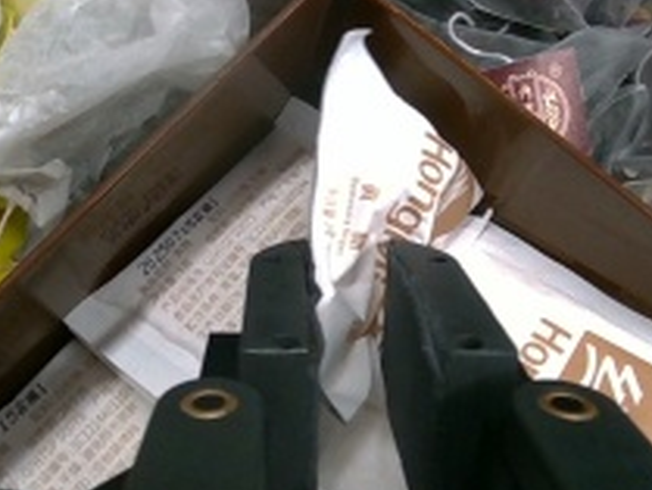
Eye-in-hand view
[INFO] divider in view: yes
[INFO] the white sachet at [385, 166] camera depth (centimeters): 10.4
